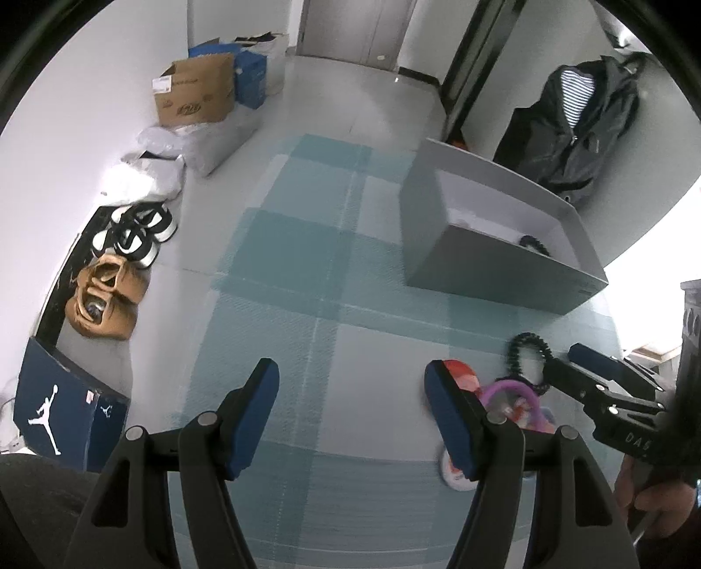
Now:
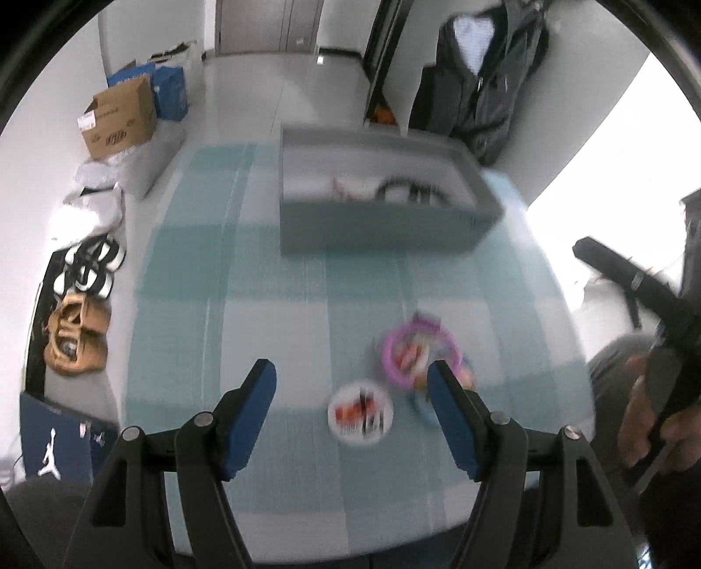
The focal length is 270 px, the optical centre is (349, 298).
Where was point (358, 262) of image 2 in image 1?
[476, 305]
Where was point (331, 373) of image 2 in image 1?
hidden
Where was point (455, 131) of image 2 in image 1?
[543, 183]
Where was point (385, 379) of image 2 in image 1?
hidden
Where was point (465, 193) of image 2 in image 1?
[568, 253]
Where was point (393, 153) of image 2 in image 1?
[515, 197]
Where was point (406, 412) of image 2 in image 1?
hidden
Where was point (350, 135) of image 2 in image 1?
[484, 169]
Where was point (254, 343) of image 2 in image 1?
[368, 376]
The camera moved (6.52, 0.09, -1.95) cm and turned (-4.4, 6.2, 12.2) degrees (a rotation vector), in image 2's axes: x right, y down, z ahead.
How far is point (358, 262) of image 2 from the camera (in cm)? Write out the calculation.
In image 1: (476, 305)
Lens distortion: too large to triangulate
Depth by eye: about 21.4 cm
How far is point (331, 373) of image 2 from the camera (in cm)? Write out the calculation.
In image 1: hidden, so can't triangulate
Depth by eye: about 17.2 cm
